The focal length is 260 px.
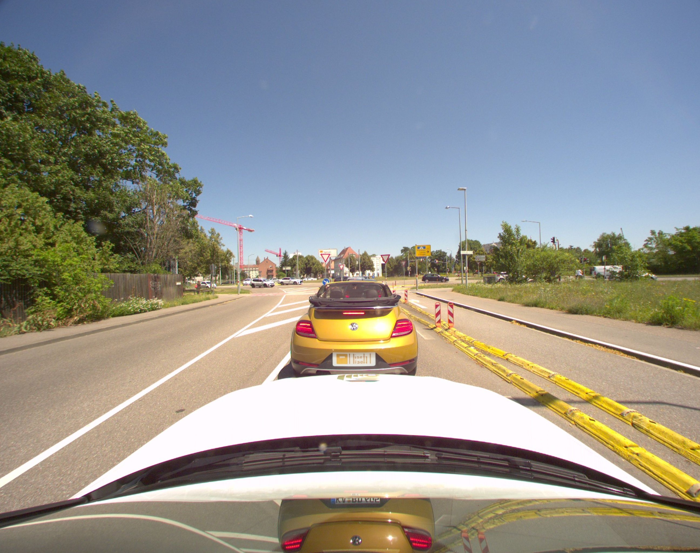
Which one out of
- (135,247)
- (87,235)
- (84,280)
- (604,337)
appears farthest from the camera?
(135,247)

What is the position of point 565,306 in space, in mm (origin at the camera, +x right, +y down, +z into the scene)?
(7309, 1075, 9107)

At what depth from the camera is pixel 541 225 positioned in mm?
44864

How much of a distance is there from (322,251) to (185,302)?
12.3m

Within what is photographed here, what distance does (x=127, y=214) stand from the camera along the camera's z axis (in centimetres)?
2009

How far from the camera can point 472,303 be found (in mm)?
12556

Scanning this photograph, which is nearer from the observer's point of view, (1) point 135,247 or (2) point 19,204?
(2) point 19,204

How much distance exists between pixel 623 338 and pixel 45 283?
17673mm

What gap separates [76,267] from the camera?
412 inches

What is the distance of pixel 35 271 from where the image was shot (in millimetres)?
9073

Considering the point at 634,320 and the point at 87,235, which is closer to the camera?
the point at 634,320

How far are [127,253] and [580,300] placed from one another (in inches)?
930

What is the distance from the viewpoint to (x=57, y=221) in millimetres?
11920

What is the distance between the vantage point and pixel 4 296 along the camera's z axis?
27.7 ft

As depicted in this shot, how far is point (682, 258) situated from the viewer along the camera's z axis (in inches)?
1828

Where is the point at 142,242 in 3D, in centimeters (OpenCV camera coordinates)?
(-1508, -226, 1862)

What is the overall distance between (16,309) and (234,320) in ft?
21.3

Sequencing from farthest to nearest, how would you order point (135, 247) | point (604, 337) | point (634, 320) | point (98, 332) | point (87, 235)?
point (135, 247) > point (87, 235) > point (98, 332) > point (634, 320) > point (604, 337)

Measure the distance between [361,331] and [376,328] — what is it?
0.22 meters

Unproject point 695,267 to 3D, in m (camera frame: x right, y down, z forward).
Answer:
(58.78, -1.32, 45.26)

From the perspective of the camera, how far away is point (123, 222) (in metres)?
15.8

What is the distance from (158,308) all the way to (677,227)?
235 ft

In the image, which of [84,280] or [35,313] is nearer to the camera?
[35,313]
